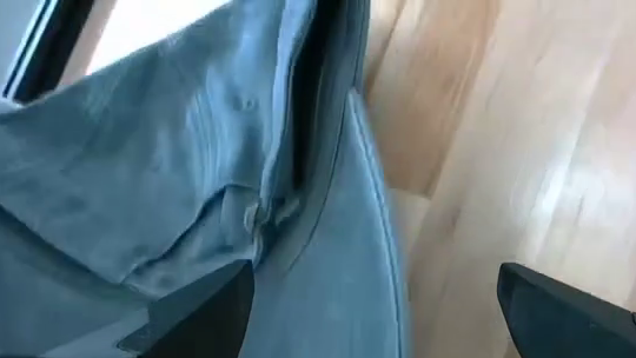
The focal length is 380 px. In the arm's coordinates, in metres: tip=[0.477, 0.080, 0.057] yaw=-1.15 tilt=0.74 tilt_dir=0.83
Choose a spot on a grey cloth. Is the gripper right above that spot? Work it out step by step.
Grey cloth: pixel (148, 201)
Where the gripper would land: (411, 295)
Error right in the image ≈ -0.121 m
Error up in the image ≈ 0.046 m
Image right, in the arm's axes = (cos(yaw), sin(yaw)) = (cos(-1.15), sin(-1.15)) = (0.408, -0.913)
Image up, in the arm's axes = (-sin(yaw), cos(yaw)) = (0.913, 0.408)
Move = error right × image right + error up × image up = -0.121 × (0.408, -0.913) + 0.046 × (0.913, 0.408) = (-0.007, 0.129) m
New position = tip + move = (0.477, 0.080) + (-0.007, 0.129) = (0.470, 0.209) m
Length of the move = √((-0.007)² + 0.129²) = 0.129 m
Lined up (within 0.02 m)? 0.129 ≥ 0.02, so no
